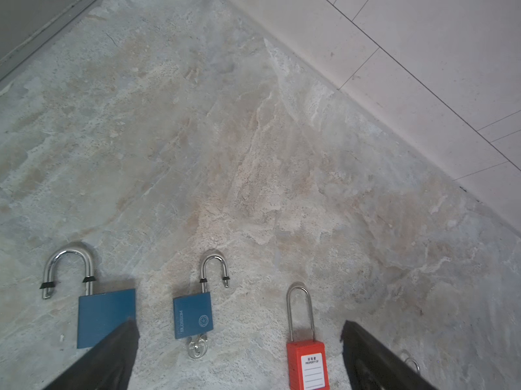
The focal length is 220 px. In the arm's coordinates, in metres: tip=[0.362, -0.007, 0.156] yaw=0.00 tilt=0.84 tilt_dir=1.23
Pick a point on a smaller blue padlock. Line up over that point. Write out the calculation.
Smaller blue padlock: at (192, 315)
Where the gripper would land: (188, 306)
Error right in the picture ~ 0.005 m
Error up in the picture ~ -0.008 m
Picture right, in the arm's axes = (cos(yaw), sin(yaw)) = (cos(0.00), sin(0.00)) = (1.000, 0.000)
Picture up, in the arm's axes = (-sin(yaw), cos(yaw)) = (0.000, 1.000)
Move = error right * picture right + error up * picture up = 0.005 * (1.000, 0.000) + (-0.008) * (0.000, 1.000) = (0.005, -0.008) m
New position = tip + move = (0.362, -0.007) + (0.005, -0.008) = (0.367, -0.015) m
Distance to move = sqrt(0.005**2 + (-0.008)**2) = 0.009 m
Already lined up (within 0.02 m)? 0.009 < 0.02, so yes
